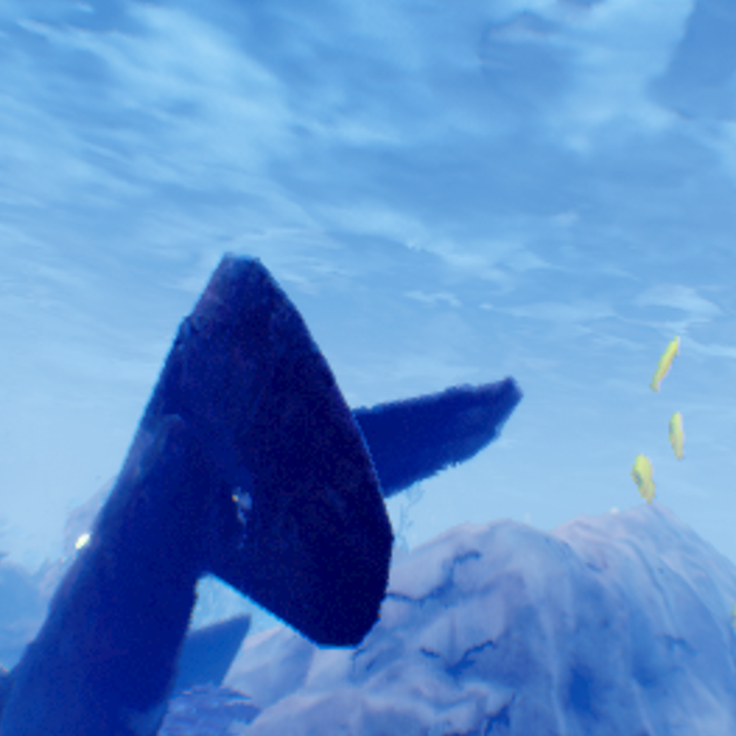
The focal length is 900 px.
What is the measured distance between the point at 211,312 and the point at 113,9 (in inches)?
557

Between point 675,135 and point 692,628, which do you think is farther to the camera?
point 675,135

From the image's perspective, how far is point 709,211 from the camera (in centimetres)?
2035

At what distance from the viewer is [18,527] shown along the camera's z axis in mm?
29423

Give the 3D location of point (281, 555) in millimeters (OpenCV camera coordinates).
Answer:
(-414, 914, 4484)

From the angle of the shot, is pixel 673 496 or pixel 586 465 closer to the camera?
pixel 586 465

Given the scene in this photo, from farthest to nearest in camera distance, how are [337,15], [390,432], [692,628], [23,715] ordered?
1. [337,15]
2. [692,628]
3. [23,715]
4. [390,432]

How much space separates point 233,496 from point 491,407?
236cm

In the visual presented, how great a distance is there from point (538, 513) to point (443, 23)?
62021mm

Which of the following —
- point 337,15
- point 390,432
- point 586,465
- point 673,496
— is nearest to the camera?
point 390,432

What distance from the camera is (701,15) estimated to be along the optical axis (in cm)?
1413

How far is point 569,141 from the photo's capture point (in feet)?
60.4

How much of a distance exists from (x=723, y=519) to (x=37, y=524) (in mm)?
45543

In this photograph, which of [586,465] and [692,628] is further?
[586,465]

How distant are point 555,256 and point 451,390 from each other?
18925 mm

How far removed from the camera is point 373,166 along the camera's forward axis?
2079 cm

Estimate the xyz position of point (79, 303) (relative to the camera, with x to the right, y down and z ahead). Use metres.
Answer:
(-11.01, -2.57, 35.03)

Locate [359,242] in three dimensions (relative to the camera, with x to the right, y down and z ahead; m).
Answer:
(-0.17, -3.60, 25.18)

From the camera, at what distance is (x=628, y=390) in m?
35.4

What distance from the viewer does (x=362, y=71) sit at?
17159 millimetres

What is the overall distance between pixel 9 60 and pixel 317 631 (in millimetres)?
17872

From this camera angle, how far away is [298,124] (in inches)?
767

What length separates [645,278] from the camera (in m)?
24.6
